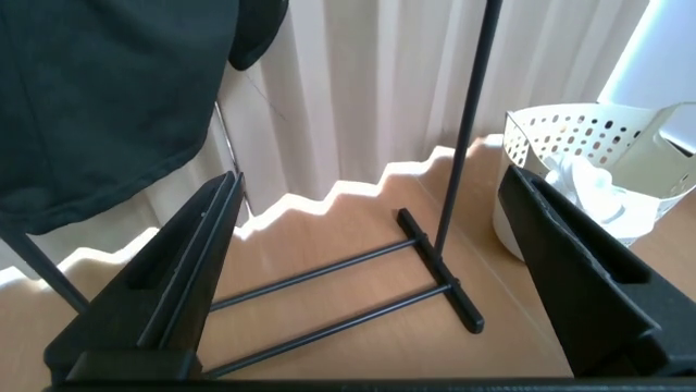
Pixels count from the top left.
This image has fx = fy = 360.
### How far away from the viewer does the surface at (62,133) sit? Use cm. Round it. Just the number.
29

### Estimate the depth separation of the surface at (356,97) relative to the surface at (121,160). Use cm. Round it. Just the number.
66

### Tell me if the surface at (56,25) is beyond 10 cm from the camera.
Yes

### How far back from the lens is the surface at (628,70)? Use cm. Round it. Just the number.
131

